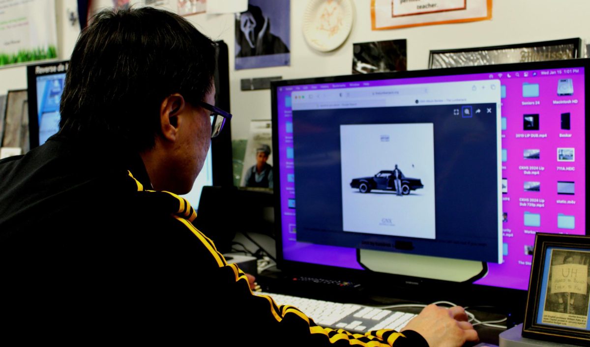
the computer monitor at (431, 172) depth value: 149 cm
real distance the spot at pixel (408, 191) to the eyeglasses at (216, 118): 39 cm
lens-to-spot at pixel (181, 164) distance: 128 cm
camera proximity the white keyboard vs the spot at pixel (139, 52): The spot at pixel (139, 52)
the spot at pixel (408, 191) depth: 151 cm
